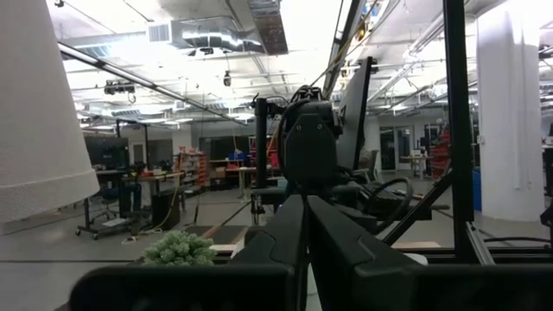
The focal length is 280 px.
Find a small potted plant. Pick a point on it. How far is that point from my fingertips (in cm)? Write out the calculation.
Where the fingertips would meet: at (305, 207), depth ≈ 11.0 cm
Small potted plant: at (181, 250), depth ≈ 51.2 cm
Forward = object depth - fingertip depth = 51.2 - 11.0 = 40.2 cm
Right of the fingertips ≈ -18.9 cm
Down from the fingertips ≈ 15.0 cm
Distance = √(forward² + right² + down²) = √(40.2² + (-18.9)² + 15.0²) = 46.9 cm
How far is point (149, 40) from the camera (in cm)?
346.7
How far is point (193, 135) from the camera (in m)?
4.97
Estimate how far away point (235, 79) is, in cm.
495.8
